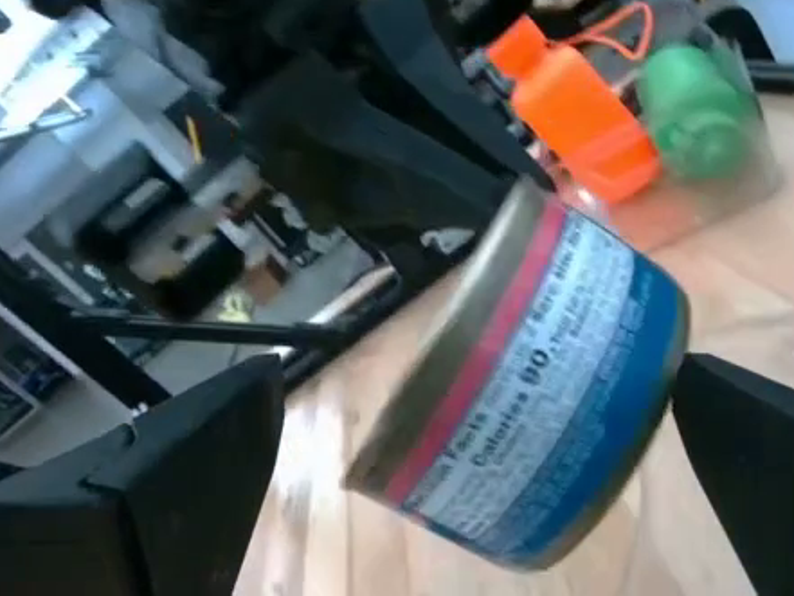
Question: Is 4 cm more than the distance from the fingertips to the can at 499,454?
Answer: Yes

